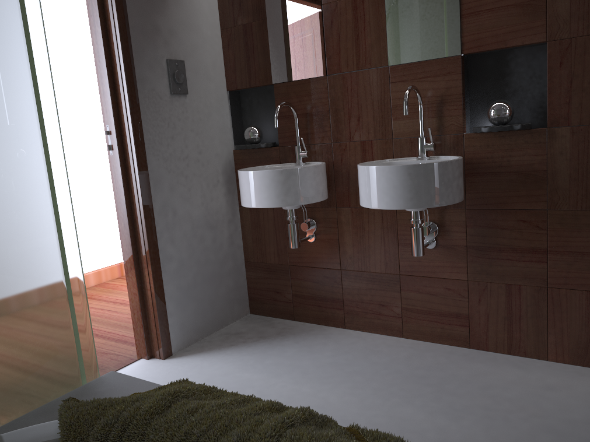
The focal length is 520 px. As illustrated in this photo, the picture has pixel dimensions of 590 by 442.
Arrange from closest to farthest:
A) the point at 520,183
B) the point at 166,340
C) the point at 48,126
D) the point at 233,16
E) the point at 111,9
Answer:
the point at 48,126
the point at 520,183
the point at 111,9
the point at 166,340
the point at 233,16

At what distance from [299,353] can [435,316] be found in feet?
2.15

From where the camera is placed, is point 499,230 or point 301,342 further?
point 301,342

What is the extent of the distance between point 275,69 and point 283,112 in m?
0.22

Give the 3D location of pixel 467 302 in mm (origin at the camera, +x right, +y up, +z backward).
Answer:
(759, -362, -2282)

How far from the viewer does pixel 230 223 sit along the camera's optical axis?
286 centimetres

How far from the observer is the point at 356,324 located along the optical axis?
2.62 metres

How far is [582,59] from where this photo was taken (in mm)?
1874

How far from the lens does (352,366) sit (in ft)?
7.36

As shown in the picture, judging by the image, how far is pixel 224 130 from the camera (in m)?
2.80

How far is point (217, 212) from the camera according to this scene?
9.09ft

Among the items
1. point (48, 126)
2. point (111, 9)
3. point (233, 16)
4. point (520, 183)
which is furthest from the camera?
point (233, 16)

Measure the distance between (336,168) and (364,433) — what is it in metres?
1.73

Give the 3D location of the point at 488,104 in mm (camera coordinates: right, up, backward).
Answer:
(818, 493, -2190)

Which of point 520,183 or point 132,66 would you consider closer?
point 520,183

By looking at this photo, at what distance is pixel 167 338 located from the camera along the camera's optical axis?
250 centimetres

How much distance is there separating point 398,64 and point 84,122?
2.58m

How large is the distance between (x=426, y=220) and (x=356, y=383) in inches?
30.7

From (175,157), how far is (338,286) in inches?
40.8

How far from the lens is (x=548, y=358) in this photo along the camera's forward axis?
2.14 metres

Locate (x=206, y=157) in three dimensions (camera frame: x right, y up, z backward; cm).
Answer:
(-46, 33, -269)

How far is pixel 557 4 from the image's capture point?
1.89 metres

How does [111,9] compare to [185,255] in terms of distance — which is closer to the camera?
[111,9]
